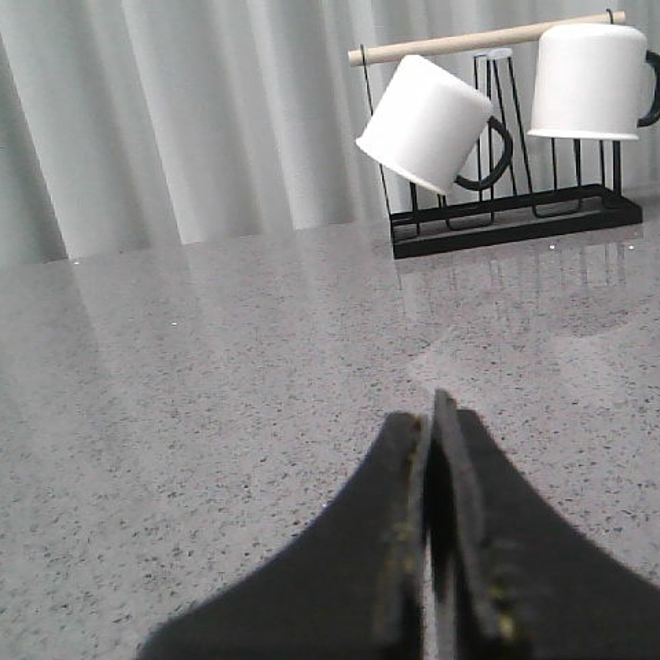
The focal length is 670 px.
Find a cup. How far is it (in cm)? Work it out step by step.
Location: (429, 120)
Edge pixels: (414, 181), (469, 86)
Span in pixels = sqrt((469 - 414)**2 + (181 - 86)**2) = 110 px
True span ~ 8.6 cm
Depth = focal length * true span / span in pixels = 670 * 8.6 / 110 = 52.4 cm
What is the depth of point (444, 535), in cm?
9.5
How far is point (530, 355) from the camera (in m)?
0.384
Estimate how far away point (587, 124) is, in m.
0.546
